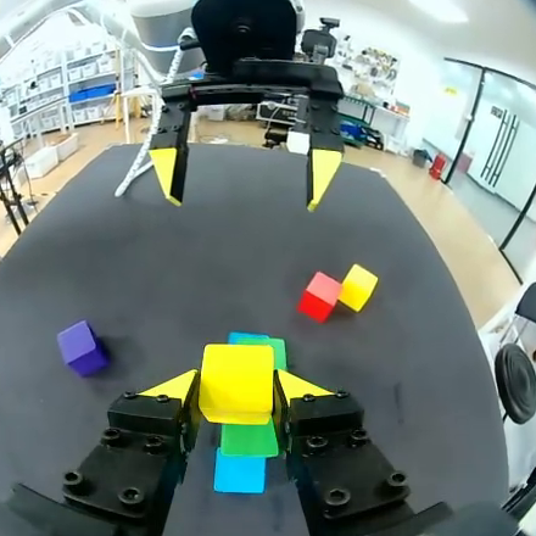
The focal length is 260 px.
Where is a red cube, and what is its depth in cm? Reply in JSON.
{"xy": [319, 297], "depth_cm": 22.5}
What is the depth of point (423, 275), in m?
0.302
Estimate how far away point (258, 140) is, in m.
2.723
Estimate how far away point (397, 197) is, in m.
0.458
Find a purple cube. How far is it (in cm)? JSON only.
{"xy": [84, 356], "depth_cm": 16.1}
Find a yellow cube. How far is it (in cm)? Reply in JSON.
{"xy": [235, 374], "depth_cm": 9.7}
